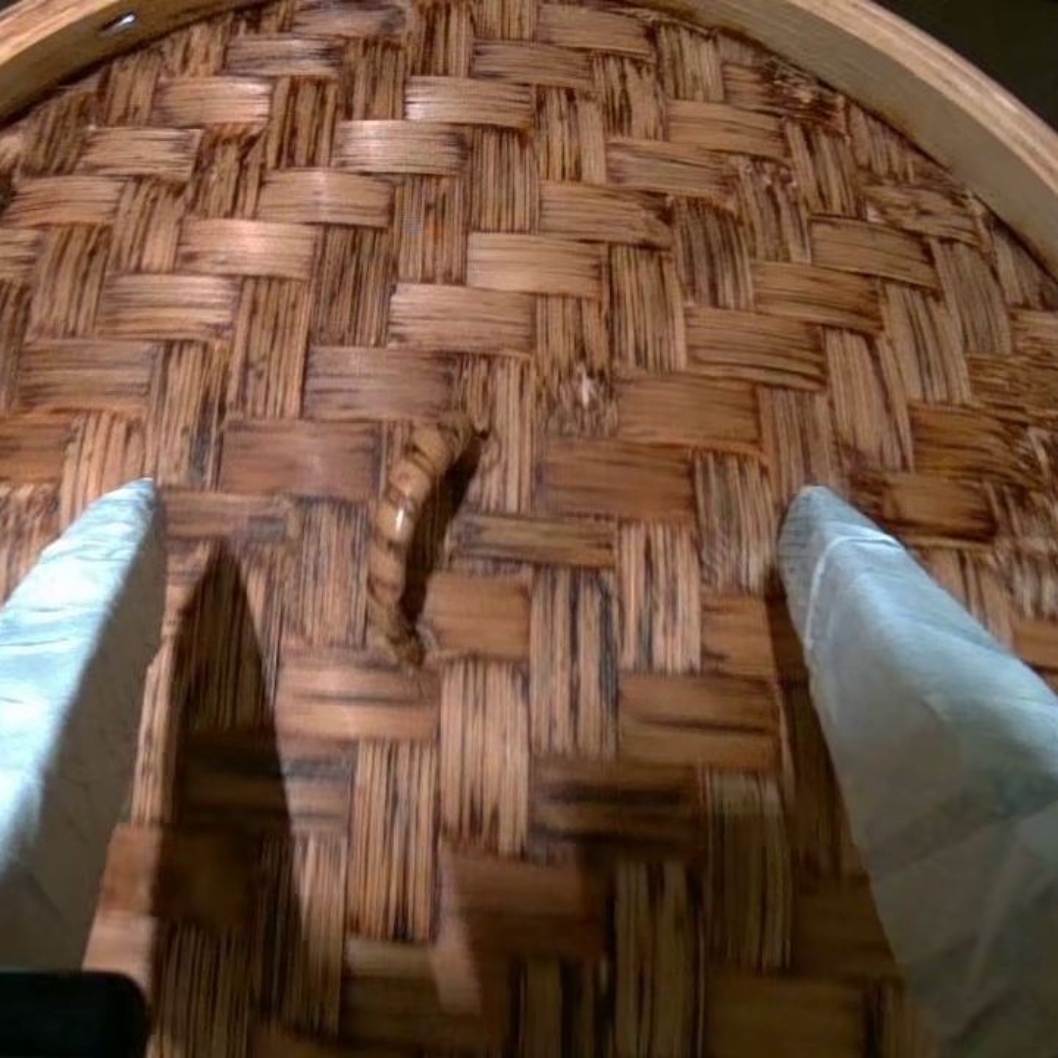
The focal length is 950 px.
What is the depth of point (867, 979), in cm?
13.4
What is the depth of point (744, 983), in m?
0.13
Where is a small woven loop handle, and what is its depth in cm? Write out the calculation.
Position in the image: (443, 443)
Edges: (384, 642), (439, 421)
Apparent span = √((439 - 384)² + (642 - 421)²) = 228 px
Real span ≈ 3.7 cm
Distance from the camera = focal length · real span / apparent span = 950 · 3.7 / 228 = 15.4 cm
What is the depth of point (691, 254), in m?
0.17
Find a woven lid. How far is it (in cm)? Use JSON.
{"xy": [365, 222], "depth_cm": 17.3}
